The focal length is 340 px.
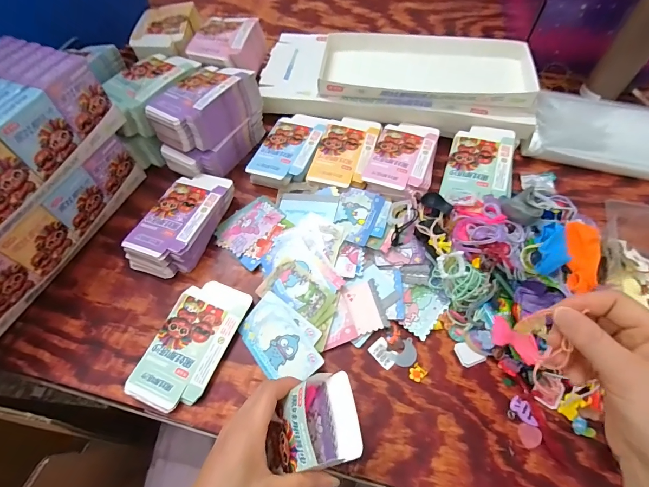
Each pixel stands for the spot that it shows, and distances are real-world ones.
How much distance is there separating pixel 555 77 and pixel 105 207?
79.5cm

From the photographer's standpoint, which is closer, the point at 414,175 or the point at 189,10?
the point at 414,175

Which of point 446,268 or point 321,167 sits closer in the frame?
point 446,268

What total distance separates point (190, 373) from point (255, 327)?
8.6 centimetres

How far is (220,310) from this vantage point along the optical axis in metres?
0.422

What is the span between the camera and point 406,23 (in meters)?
0.746

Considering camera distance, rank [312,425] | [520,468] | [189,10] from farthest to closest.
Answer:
1. [189,10]
2. [520,468]
3. [312,425]

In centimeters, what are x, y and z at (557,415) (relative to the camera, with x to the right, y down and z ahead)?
(25.1, 18.5, 36.9)

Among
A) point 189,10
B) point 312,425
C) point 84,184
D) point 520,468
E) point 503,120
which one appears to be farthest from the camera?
point 189,10

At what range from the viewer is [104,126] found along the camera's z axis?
1.445 feet

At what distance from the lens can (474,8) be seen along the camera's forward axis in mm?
756

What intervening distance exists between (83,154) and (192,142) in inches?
5.18

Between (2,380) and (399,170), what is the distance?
45.52 inches

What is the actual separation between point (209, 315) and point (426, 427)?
27.7 centimetres

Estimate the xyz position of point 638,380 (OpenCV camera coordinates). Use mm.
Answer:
(200, 87, 218)

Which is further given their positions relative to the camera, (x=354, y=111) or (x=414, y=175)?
(x=354, y=111)

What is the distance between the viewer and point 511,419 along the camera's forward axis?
14.59 inches

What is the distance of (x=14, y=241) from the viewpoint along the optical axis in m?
0.389

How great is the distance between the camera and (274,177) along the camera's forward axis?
50.4cm

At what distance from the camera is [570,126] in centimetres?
56.3

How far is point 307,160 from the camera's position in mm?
518

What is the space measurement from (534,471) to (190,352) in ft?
1.265

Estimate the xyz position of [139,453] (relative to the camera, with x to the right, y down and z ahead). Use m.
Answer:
(-0.264, 0.299, 0.490)
